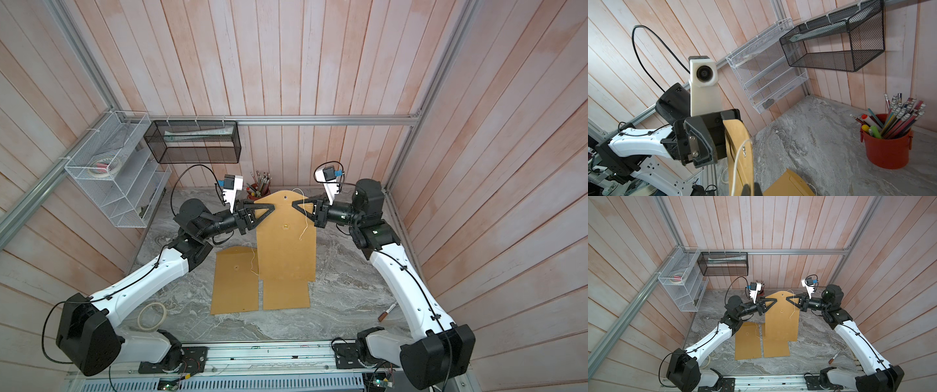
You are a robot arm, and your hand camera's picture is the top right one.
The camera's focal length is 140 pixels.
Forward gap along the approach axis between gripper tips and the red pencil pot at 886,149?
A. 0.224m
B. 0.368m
A. 0.224m
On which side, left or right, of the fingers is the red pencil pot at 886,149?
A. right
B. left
A. right
